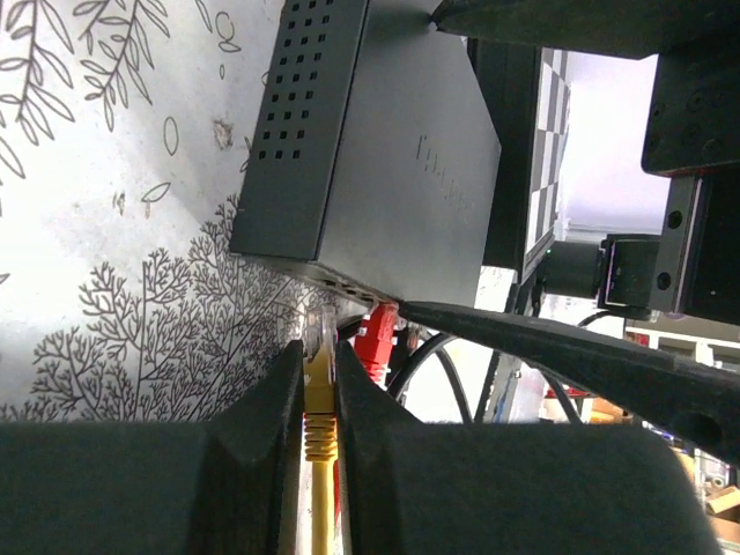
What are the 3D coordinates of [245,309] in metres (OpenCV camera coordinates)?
(-0.033, 0.008, 0.128)

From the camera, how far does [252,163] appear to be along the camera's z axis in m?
0.12

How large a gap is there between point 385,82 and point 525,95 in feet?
0.56

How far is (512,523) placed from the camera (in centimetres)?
3.1

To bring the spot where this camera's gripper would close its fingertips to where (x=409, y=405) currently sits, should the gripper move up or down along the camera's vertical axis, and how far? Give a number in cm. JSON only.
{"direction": "down", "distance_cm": 4.6}

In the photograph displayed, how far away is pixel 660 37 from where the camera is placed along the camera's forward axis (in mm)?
153

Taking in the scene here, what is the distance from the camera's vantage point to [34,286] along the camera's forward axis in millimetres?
77

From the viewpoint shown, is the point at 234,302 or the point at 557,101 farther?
the point at 557,101

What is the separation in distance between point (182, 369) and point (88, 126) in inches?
2.15

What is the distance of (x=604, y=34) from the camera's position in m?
0.15

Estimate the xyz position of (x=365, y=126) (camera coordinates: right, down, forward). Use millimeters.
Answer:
(-1, -37, 123)

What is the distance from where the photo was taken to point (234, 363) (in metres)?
0.13

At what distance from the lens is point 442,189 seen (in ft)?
0.60

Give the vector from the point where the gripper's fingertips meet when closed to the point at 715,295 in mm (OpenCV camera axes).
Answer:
(120, -15, 12)

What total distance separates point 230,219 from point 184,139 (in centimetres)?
2.3

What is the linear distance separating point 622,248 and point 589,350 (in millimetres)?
462

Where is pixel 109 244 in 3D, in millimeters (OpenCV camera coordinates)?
(-49, -6, 89)

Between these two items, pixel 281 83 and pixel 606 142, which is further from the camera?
pixel 606 142

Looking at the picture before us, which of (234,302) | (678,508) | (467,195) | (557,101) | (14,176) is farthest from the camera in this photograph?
(557,101)

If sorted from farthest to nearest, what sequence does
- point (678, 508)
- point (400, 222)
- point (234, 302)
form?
1. point (400, 222)
2. point (234, 302)
3. point (678, 508)

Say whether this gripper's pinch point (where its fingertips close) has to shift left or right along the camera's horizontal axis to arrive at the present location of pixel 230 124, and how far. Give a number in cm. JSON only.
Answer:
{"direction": "left", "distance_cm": 1.8}

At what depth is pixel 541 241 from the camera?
369 millimetres

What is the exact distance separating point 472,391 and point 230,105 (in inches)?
13.08

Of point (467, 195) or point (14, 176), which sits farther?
point (467, 195)

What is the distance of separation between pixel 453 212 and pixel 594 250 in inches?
16.74

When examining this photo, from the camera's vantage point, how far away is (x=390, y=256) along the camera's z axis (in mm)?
145

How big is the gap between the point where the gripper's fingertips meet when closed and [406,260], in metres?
0.04
